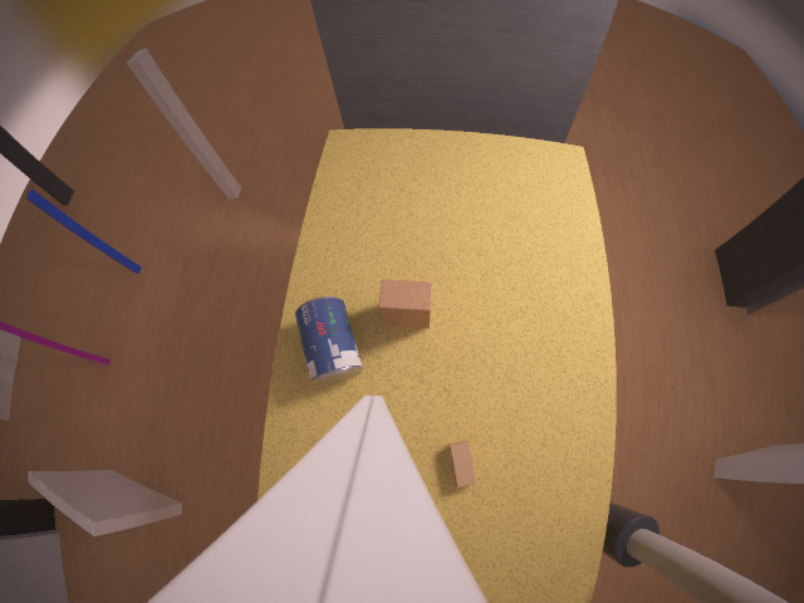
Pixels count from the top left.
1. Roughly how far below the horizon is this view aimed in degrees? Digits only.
71
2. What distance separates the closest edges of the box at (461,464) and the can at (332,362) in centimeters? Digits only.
15.7
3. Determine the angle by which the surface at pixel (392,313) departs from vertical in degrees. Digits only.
1
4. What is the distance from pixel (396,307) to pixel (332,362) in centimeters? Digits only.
10.8
